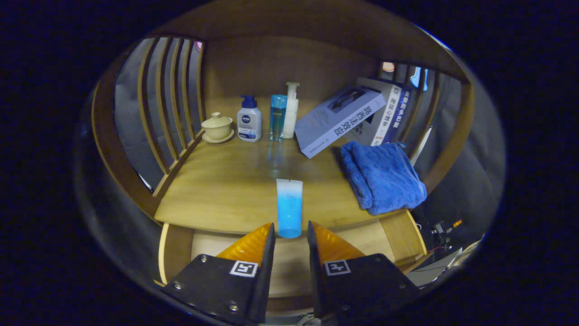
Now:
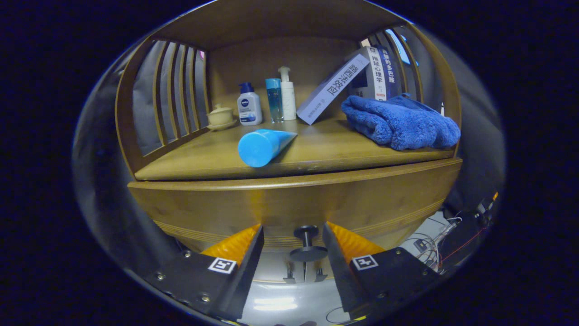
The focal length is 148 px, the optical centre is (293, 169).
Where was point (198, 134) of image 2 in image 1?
[194, 146]
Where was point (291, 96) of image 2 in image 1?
[294, 115]
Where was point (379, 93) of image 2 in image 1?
[378, 136]
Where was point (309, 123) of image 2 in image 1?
[309, 157]
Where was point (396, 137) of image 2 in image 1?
[374, 206]
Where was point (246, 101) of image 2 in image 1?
[247, 118]
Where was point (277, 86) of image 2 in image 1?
[283, 105]
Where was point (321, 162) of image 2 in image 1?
hidden
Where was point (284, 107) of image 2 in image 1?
[285, 126]
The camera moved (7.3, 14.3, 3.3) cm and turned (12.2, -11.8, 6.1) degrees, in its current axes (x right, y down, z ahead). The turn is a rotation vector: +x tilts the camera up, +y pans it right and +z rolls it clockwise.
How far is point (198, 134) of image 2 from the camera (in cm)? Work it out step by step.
Match in image 1: (194, 146)
Lens distortion: too large to triangulate
Estimated depth ~ 34.1 cm
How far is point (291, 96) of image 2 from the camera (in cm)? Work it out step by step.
Match in image 1: (294, 115)
Lens distortion: too large to triangulate
Estimated depth ~ 36.0 cm
